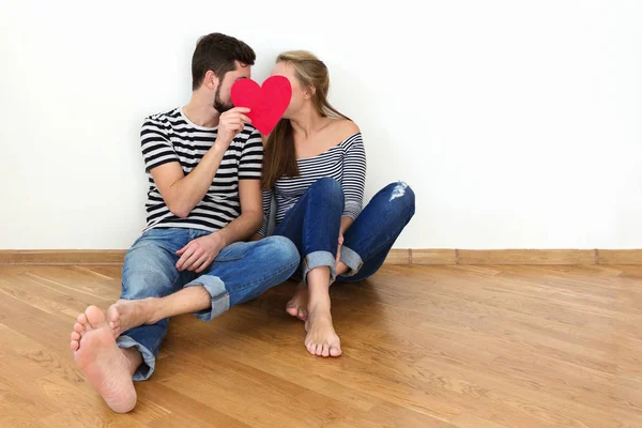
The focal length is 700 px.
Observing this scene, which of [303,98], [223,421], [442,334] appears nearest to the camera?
[223,421]

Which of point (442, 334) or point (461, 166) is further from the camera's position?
point (461, 166)

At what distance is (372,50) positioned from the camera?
2.29m

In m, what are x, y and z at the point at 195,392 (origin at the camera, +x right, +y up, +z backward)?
(-0.25, -0.36, -1.40)

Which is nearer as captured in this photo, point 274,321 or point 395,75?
point 274,321

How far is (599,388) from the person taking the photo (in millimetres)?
1407

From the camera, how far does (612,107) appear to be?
90.9 inches

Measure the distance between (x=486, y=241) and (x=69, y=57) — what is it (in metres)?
1.53

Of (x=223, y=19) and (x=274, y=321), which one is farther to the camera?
(x=223, y=19)

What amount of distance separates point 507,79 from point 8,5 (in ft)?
5.41

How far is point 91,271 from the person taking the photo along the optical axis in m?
2.34

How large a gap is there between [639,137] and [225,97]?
1380 mm

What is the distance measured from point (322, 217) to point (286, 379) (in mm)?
458

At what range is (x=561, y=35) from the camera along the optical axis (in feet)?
7.46

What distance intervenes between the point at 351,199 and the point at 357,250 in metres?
0.17

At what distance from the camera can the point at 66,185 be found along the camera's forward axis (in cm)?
238

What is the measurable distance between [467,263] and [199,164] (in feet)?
3.53

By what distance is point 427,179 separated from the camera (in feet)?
7.79

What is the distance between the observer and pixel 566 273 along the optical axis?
228 cm

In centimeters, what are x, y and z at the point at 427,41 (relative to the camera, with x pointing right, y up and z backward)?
(35, 57, -229)

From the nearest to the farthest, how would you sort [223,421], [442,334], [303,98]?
[223,421]
[442,334]
[303,98]

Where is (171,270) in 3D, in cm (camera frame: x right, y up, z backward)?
(-37, -14, -174)

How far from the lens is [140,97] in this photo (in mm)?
2307
